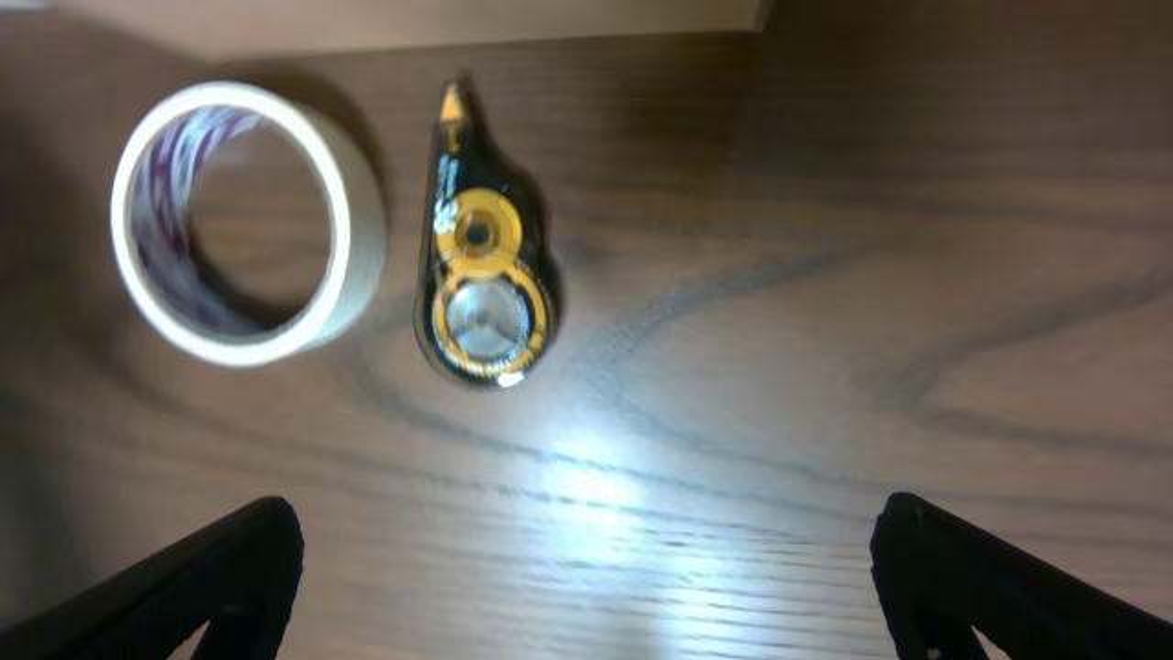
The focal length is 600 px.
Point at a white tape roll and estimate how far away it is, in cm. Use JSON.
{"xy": [213, 110], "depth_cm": 19.5}
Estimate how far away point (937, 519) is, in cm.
8.1
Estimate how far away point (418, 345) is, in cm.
21.5
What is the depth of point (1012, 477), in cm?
18.5
